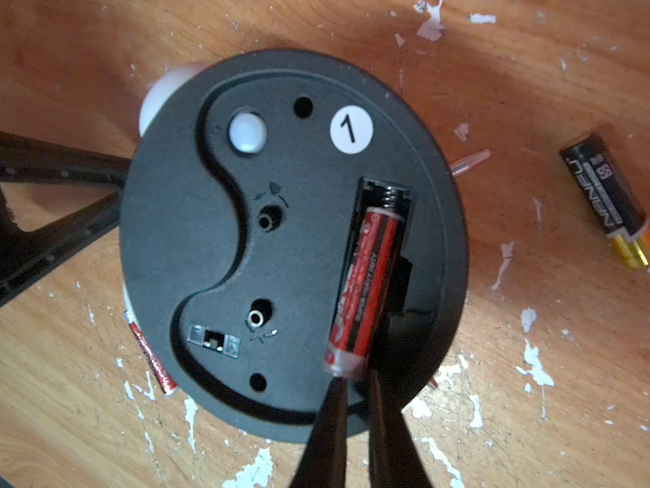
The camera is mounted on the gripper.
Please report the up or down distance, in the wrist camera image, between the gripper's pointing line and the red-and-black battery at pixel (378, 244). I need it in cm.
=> Up: 3.7 centimetres
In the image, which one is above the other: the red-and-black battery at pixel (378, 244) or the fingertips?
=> The red-and-black battery at pixel (378, 244)
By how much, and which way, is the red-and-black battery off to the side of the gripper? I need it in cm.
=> Right: 0.4 centimetres
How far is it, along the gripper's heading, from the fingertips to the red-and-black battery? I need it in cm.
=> 1.7 centimetres
